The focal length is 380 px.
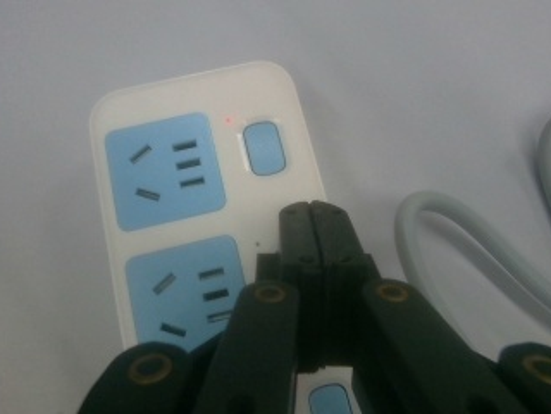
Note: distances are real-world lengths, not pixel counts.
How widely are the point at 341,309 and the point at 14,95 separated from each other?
0.516 ft

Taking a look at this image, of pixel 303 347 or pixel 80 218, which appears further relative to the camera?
pixel 80 218

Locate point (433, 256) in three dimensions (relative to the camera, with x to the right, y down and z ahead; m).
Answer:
(0.062, 0.019, 0.146)

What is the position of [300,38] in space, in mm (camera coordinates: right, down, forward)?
(11, -73, 161)

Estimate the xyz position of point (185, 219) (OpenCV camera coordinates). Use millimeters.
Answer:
(-28, 4, 116)

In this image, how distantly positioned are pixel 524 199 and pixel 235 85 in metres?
0.124

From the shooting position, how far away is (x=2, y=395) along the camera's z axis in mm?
132

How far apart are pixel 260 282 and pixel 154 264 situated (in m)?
0.051

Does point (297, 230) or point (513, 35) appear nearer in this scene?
point (297, 230)

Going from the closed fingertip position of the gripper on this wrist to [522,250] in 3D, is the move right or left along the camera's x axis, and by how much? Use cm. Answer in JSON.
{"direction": "right", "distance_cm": 8.9}

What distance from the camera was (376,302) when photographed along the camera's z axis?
2.66 inches

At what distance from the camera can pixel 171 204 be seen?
11.7 centimetres

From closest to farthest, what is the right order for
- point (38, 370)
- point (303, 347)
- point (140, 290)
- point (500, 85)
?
1. point (303, 347)
2. point (140, 290)
3. point (38, 370)
4. point (500, 85)

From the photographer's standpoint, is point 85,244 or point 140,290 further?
point 85,244

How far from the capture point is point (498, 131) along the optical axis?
15.7 cm

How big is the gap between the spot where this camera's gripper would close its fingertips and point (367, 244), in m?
0.044

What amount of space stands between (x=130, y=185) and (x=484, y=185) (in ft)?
0.446

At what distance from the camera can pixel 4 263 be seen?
14.1 centimetres

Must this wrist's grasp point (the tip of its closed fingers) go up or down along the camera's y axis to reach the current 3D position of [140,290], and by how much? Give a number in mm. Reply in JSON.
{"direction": "down", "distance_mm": 19}

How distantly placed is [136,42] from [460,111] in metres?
0.141

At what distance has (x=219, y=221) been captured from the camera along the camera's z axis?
0.117 metres

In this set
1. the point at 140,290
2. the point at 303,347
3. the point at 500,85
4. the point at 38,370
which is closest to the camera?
the point at 303,347

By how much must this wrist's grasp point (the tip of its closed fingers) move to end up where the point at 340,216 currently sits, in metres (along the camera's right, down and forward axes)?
(0.007, -0.004, -0.021)

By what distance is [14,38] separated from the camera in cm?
15.8

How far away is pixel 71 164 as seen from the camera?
0.487 ft

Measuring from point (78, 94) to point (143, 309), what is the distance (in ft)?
0.321

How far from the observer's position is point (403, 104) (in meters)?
0.157
